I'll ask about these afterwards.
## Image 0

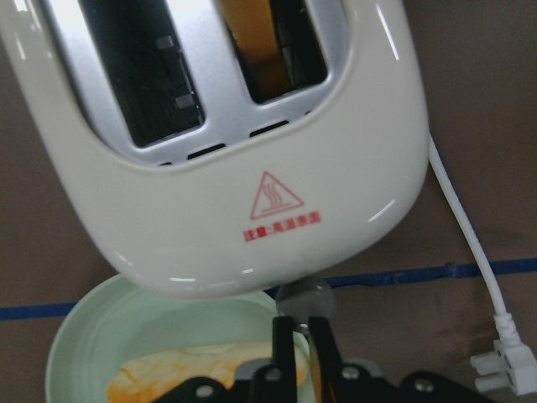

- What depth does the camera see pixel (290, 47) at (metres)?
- 0.130 m
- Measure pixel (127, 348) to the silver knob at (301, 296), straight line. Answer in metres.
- 0.197 m
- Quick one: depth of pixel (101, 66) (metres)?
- 0.127 m
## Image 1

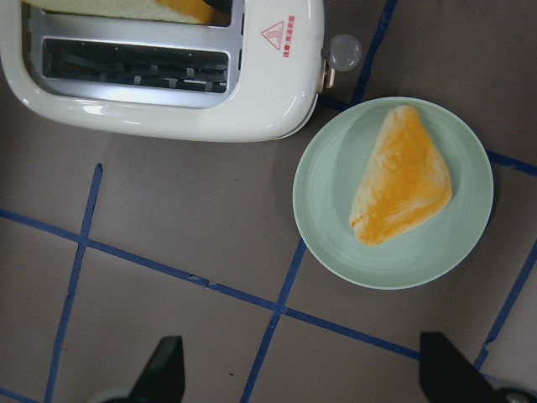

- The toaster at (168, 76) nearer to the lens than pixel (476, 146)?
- Yep
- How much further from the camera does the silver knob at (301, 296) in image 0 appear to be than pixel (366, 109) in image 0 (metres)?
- 0.033 m
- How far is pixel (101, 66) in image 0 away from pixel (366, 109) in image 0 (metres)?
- 0.087 m
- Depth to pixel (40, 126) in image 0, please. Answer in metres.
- 0.129 m
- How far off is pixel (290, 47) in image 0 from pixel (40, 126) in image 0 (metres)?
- 0.088 m
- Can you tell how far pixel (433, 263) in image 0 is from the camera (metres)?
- 0.278 m
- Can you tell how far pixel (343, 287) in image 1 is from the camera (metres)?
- 0.442 m
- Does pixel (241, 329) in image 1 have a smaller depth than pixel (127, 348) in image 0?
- Nope
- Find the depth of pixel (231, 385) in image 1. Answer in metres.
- 0.480 m
